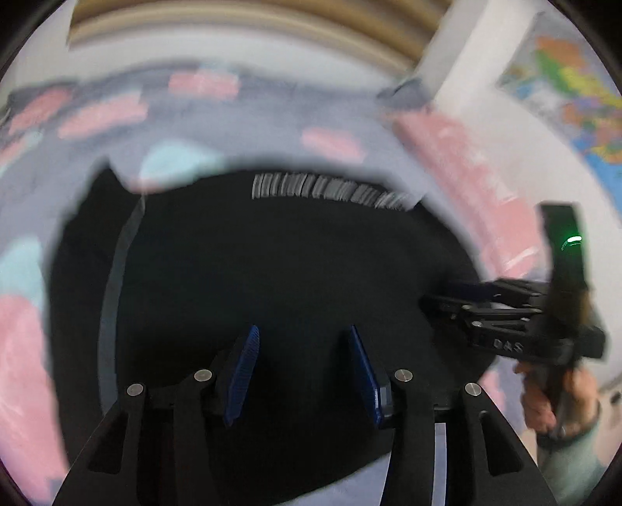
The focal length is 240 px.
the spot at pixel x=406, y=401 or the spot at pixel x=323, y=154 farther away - The spot at pixel x=323, y=154
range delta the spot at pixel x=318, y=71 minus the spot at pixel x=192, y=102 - 26.3 cm
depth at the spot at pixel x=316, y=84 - 73.0 cm
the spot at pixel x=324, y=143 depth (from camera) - 51.0 cm
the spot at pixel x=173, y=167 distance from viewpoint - 30.1 cm
